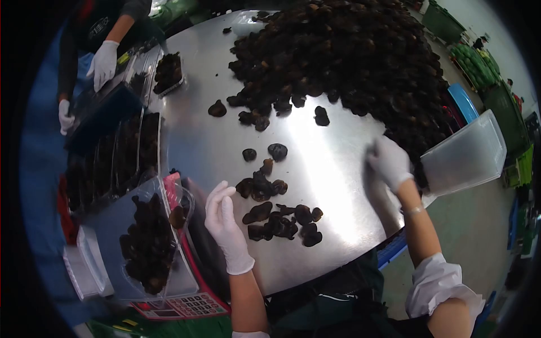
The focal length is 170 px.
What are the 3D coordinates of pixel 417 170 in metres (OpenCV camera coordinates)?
(0.367, -0.004, 0.366)

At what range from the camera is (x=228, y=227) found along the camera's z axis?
25.5cm

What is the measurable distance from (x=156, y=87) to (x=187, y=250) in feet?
1.716

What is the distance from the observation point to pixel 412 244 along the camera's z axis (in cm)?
26.6

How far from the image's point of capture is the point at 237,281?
0.841 feet

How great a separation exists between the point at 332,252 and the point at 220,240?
0.736 feet

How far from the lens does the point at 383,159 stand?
0.310 metres

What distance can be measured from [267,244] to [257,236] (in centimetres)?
2.9

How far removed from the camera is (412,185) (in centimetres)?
26.8

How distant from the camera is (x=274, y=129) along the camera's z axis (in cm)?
38.9

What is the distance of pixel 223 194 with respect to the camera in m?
0.276

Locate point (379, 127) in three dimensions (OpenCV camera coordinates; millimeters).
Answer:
(257, -119, 399)

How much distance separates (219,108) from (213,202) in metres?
0.244

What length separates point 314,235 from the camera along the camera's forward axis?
12.56 inches

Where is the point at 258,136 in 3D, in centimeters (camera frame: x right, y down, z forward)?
(-5.6, -7.9, 38.6)

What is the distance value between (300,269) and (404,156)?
31.8 centimetres

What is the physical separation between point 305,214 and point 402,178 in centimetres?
20.5

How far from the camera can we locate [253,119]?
0.376 m
